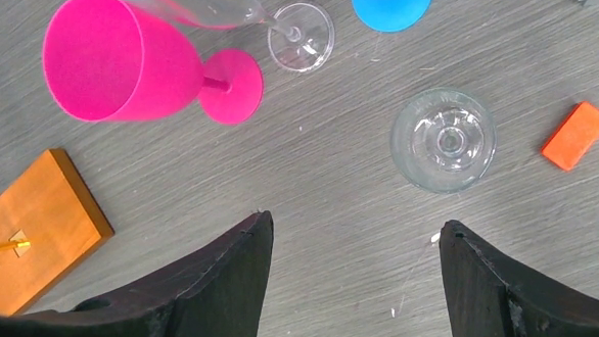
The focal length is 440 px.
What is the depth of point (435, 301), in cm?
40.0
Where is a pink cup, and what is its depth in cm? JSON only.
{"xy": [126, 73], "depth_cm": 33.6}
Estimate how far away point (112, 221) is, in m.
0.494
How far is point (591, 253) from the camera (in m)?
0.362
